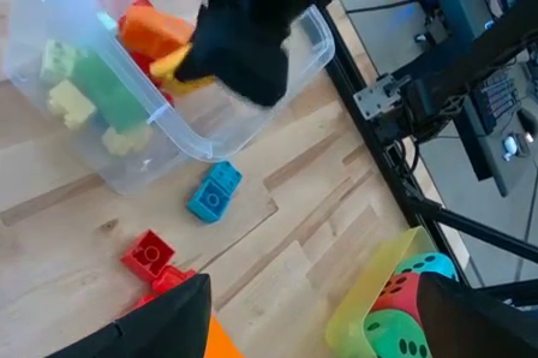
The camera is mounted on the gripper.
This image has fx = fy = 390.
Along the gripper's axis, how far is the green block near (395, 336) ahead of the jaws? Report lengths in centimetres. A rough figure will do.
About 29 cm
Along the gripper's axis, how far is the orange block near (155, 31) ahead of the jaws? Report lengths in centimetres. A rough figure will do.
About 34 cm
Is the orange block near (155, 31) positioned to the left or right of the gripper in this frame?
Left
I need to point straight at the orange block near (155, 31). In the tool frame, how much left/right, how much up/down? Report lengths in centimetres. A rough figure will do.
14 cm left / 10 cm up
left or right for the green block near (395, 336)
Right
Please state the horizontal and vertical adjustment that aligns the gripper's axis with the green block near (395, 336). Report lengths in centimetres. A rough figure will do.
12 cm right / 23 cm down
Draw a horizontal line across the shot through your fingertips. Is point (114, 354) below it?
Yes
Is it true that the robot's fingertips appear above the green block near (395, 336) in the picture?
Yes
